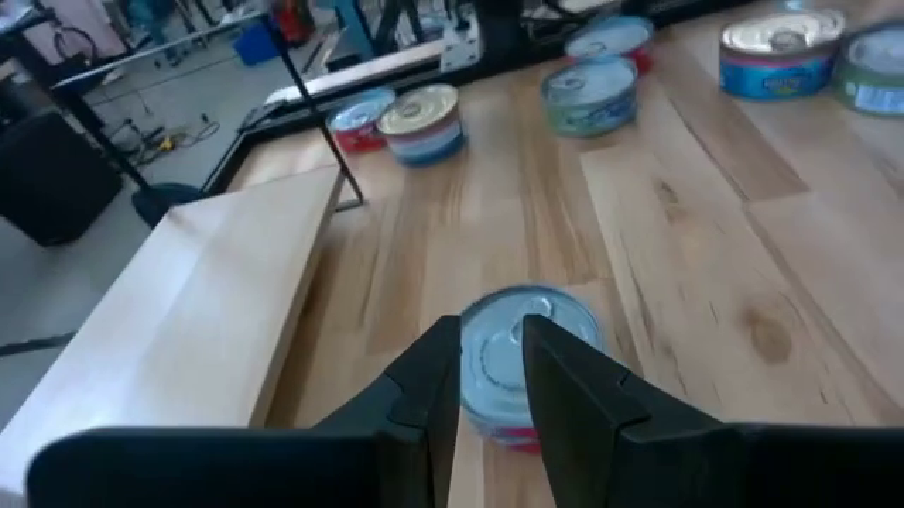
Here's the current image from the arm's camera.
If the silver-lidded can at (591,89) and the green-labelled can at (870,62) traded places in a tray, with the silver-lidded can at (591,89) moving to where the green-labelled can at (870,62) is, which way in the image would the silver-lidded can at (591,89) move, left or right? right
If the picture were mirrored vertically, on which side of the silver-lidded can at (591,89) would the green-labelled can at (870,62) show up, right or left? right
